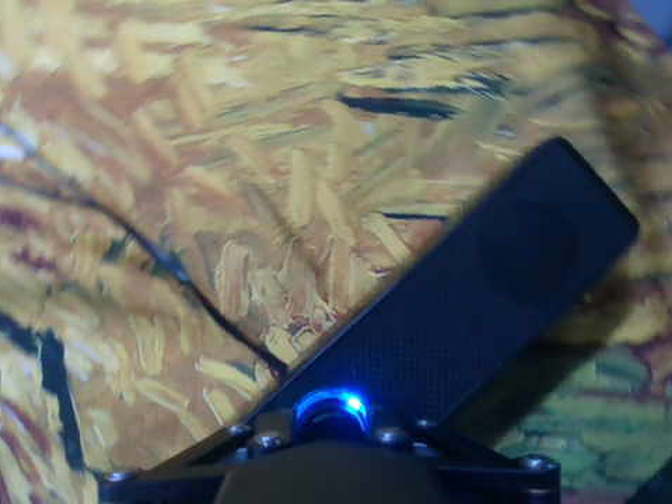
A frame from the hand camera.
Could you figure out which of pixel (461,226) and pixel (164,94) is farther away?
pixel (164,94)

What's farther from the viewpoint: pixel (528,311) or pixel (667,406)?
pixel (667,406)

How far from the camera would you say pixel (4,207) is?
~0.319 m

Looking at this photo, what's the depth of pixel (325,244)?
~0.321 m

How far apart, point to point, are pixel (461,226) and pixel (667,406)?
~0.151 m

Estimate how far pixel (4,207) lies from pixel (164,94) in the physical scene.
~0.097 m

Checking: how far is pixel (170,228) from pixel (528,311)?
~0.178 m

